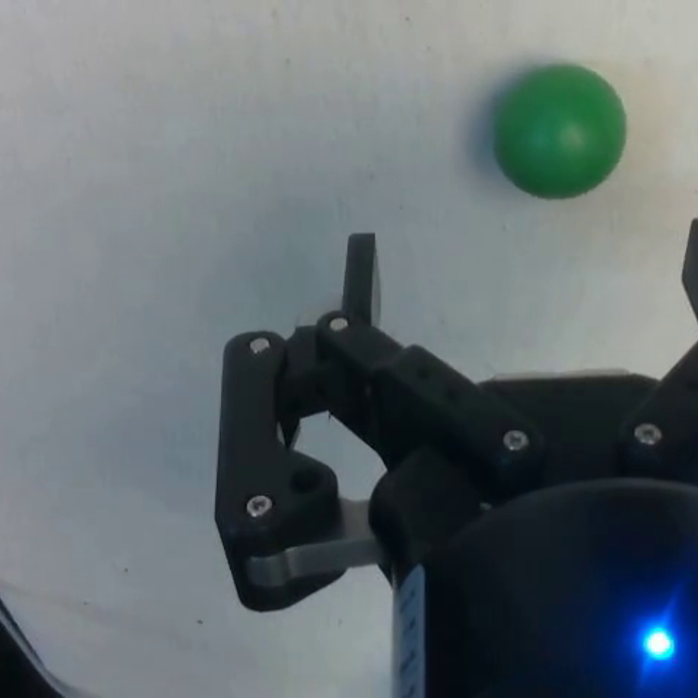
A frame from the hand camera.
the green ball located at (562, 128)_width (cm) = 4.3
